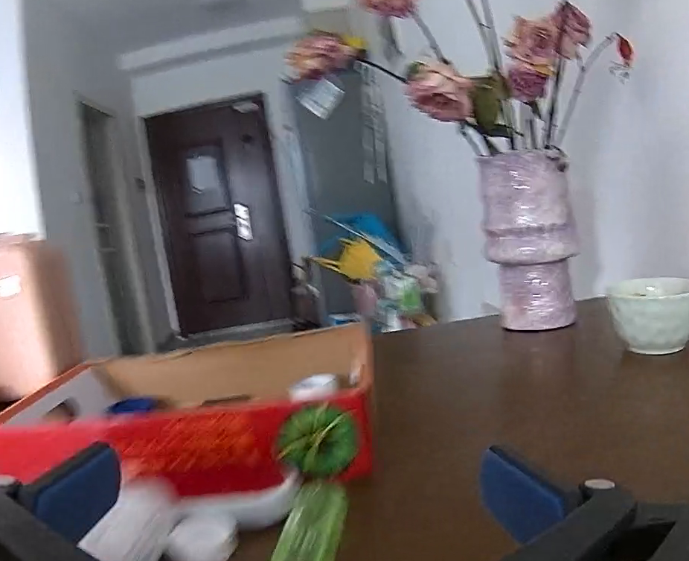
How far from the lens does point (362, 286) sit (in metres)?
2.813

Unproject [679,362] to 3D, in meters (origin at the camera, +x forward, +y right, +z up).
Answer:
(0.483, 0.341, -0.076)

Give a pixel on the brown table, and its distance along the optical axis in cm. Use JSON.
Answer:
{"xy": [561, 407], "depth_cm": 44.1}

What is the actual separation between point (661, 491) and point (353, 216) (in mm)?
2670

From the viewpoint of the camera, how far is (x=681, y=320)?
496 millimetres

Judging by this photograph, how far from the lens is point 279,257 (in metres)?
4.923

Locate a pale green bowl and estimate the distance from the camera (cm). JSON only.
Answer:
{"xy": [652, 311], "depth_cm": 50.3}

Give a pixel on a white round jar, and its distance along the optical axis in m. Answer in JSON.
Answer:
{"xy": [200, 544], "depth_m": 0.288}

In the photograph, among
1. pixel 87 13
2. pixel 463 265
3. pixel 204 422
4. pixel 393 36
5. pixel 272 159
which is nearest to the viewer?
pixel 204 422

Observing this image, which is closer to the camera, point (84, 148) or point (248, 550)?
point (248, 550)

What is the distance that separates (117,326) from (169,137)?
1.924 m

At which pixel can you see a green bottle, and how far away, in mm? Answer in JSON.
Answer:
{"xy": [311, 532], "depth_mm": 272}

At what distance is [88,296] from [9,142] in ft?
3.598

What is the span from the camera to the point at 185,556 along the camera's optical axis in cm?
28.3

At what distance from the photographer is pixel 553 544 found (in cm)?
6.9

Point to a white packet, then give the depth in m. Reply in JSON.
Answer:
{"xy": [129, 532], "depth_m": 0.267}

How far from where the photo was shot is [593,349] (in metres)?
0.580

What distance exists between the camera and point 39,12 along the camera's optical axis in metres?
2.760

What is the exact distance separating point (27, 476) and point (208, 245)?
4.614 metres

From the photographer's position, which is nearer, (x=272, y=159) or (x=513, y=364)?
(x=513, y=364)

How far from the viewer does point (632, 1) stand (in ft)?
2.033

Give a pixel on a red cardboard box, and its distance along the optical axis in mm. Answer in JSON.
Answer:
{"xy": [183, 442], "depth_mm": 370}

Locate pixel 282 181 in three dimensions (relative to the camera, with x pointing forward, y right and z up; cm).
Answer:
(484.6, -54.2, 88.0)
